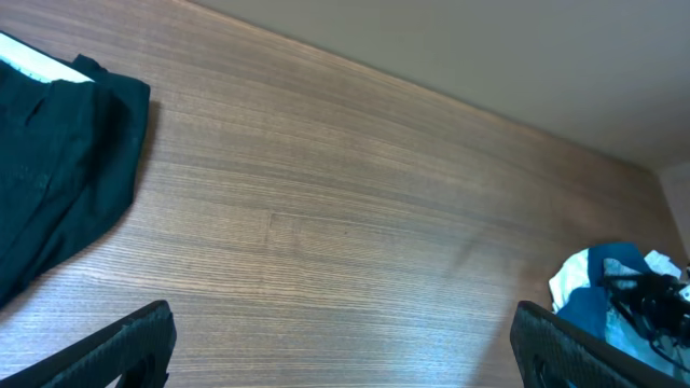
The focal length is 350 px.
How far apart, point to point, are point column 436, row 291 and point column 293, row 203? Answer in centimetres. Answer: About 22.5cm, straight-line.
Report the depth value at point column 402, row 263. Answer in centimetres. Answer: 46.6cm, roughly.
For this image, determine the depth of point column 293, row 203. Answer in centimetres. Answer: Estimated at 43.2cm.
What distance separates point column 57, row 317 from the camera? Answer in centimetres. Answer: Depth: 30.1cm.
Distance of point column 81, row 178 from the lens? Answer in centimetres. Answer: Roughly 31.6cm.
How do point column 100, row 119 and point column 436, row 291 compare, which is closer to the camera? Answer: Should be point column 100, row 119.
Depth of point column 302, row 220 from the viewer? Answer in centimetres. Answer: It's about 42.8cm away.
